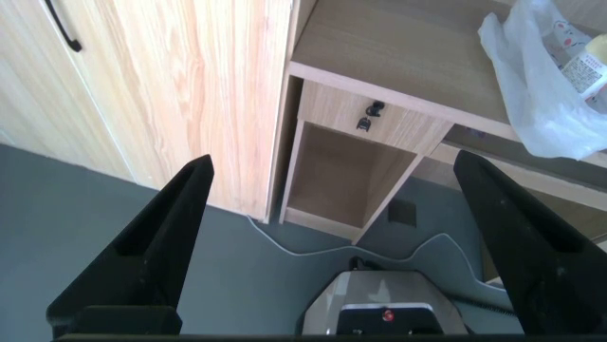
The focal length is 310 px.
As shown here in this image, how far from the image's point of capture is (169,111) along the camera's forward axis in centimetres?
70.0

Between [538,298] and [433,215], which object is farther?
[433,215]

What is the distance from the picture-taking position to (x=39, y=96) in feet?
2.538

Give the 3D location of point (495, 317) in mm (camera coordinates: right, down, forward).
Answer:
(661, 473, 1044)

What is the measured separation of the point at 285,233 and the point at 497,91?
0.770 metres

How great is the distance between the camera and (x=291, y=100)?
0.647 metres

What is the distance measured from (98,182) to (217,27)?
0.882m

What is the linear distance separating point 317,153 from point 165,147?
544 mm

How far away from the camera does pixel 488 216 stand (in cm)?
11.3

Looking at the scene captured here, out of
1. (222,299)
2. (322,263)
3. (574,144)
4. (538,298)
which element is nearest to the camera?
(538,298)

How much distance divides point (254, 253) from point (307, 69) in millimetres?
701

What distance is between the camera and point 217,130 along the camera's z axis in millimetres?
717

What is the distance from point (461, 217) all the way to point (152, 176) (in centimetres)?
115.8

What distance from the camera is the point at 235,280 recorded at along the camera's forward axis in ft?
3.257

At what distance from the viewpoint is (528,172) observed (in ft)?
2.044

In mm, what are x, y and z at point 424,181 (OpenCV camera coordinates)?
(519, 13, 1306)

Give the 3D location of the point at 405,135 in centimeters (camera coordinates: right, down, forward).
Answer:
(20.9, -8.8, 62.1)

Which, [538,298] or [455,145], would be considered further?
[455,145]

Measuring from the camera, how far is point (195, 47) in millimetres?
548

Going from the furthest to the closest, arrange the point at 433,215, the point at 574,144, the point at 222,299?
1. the point at 433,215
2. the point at 222,299
3. the point at 574,144

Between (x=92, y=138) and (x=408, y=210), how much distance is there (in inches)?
43.35

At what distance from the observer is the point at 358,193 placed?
3.589 ft

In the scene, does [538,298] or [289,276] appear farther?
[289,276]
